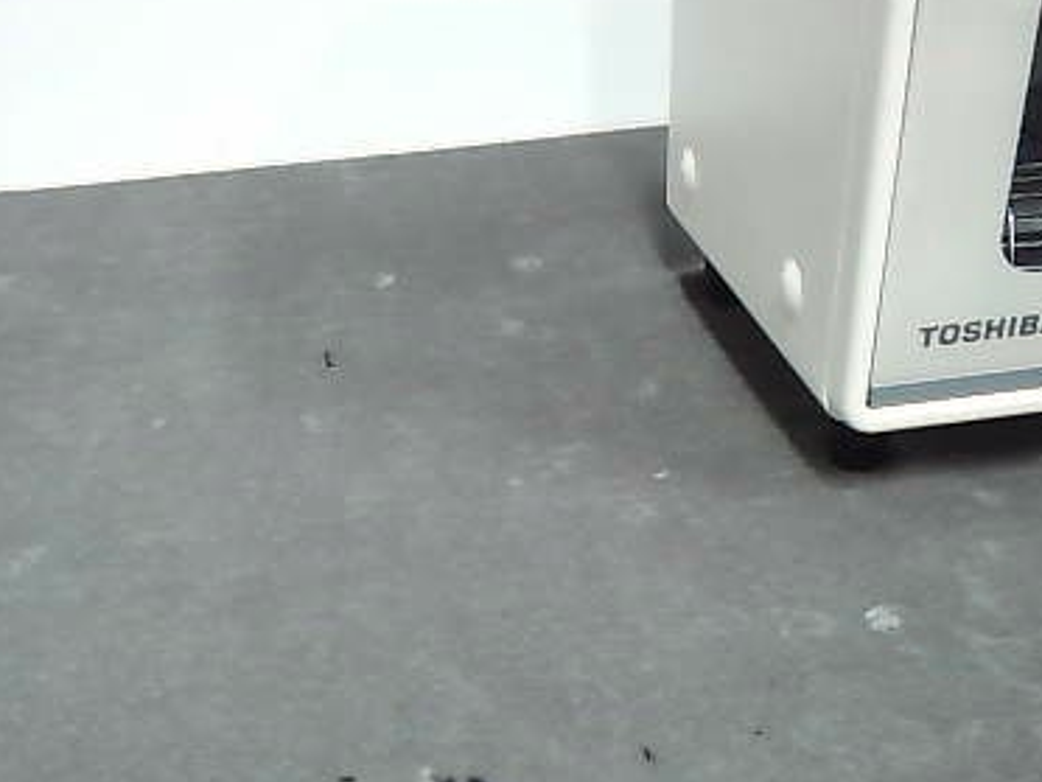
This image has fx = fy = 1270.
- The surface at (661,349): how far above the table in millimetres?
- ~0 millimeters
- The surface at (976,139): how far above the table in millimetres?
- ~109 millimeters
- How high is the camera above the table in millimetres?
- ~213 millimeters
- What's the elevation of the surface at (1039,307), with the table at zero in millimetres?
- ~58 millimeters
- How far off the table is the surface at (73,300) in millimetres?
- ~0 millimeters
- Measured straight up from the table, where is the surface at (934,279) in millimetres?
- ~71 millimeters
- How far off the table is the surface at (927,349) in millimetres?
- ~49 millimeters
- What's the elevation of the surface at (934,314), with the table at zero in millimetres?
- ~60 millimeters
